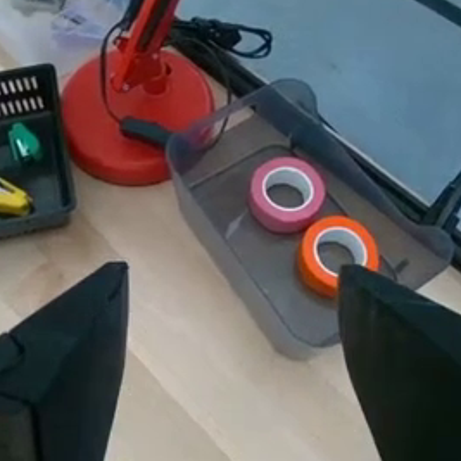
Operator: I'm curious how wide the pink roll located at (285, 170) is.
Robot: Around 63 mm.
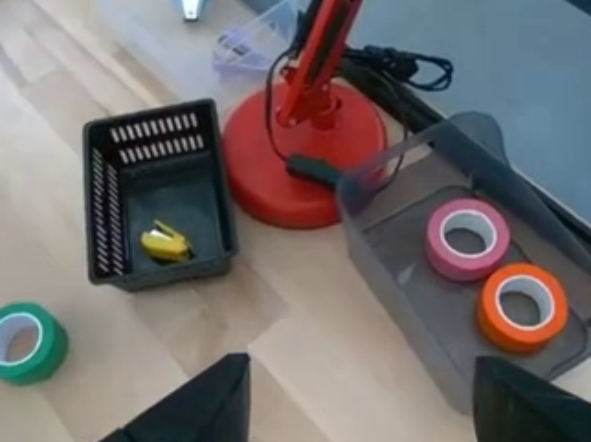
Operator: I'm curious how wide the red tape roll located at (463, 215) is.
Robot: Around 63 mm.
